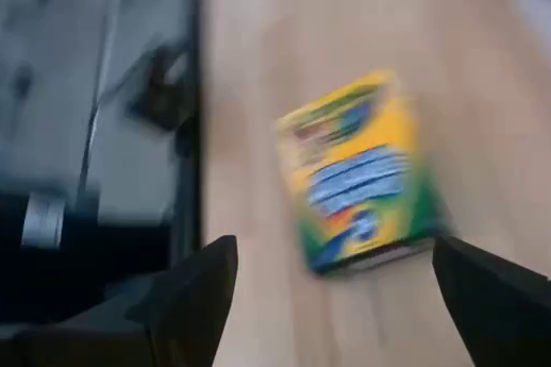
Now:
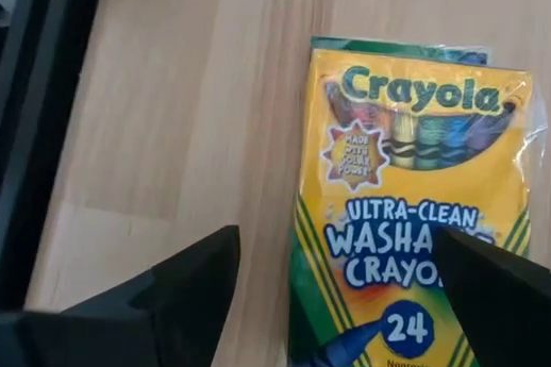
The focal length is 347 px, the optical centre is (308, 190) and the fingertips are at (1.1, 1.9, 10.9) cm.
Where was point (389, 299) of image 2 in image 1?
[351, 214]
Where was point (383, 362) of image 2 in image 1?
[355, 248]
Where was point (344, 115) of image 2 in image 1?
[303, 135]
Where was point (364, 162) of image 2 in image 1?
[318, 150]
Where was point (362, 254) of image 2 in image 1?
[327, 197]
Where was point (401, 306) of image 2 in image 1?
[360, 215]
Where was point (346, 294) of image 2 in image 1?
[323, 222]
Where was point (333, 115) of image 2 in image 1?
[298, 137]
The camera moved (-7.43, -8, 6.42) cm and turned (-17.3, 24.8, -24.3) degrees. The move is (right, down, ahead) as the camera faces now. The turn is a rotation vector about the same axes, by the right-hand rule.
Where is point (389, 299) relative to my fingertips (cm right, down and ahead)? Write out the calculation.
Same point in image 1: (351, 214)
Lens distortion: small
Corrected for the turn = (351, 214) rotated by (17.3, -24.8, 24.3) degrees = (209, 91)
Shift in y = 91 − 299 = -208 px
Pixels from centre = 91 − 190 = -99 px
Depth = (focal length × move down − pixels from centre × move ahead) / shift = (347 × (-8) − (-99) × 6.42) / (-208) = (-2776 − (-635.58)) / (-208) = -2140.42 / (-208) = 10.3 cm
Right of the camera = (x − centre x) × depth / focal length = (389 − 308) × 10.3 / 347 = 2.4 cm
Down from the camera = (y − centre y) × depth / focal length = (299 − 190) × 10.3 / 347 = 3.2 cm
From the fingertips = (right, down, depth) − fingertips = (2.4, 3.2, 10.3) − (1.1, 1.9, 10.9) = (1.3, 1.3, -0.6) cm
Between the fingers? maybe
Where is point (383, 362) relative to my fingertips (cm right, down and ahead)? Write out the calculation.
Same point in image 1: (355, 248)
Lens distortion: small
Corrected for the turn = (355, 248) rotated by (17.3, -24.8, 24.3) degrees = (198, 126)
Shift in y = 126 − 362 = -236 px
Pixels from centre = 126 − 190 = -64 px
Depth = (focal length × move down − pixels from centre × move ahead) / shift = (347 × (-8) − (-64) × 6.42) / (-236) = (-2776 − (-410.88)) / (-236) = -2365.12 / (-236) = 10.0 cm
Right of the camera = (x − centre x) × depth / focal length = (383 − 308) × 10.0 / 347 = 2.2 cm
Down from the camera = (y − centre y) × depth / focal length = (362 − 190) × 10.0 / 347 = 5.0 cm
From the fingertips = (right, down, depth) − fingertips = (2.2, 5.0, 10.0) − (1.1, 1.9, 10.9) = (1.1, 3.1, -0.9) cm
Between the fingers? no
